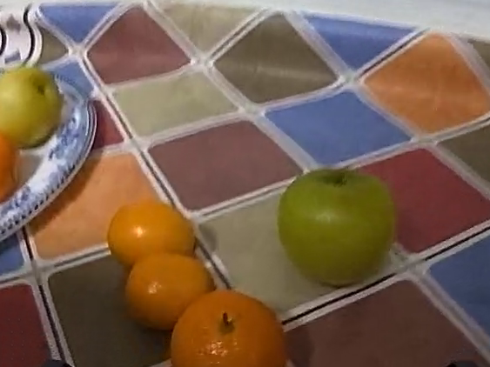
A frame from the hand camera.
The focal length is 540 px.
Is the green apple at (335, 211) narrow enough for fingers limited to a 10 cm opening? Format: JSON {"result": true}
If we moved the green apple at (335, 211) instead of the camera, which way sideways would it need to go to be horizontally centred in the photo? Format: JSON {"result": "left"}
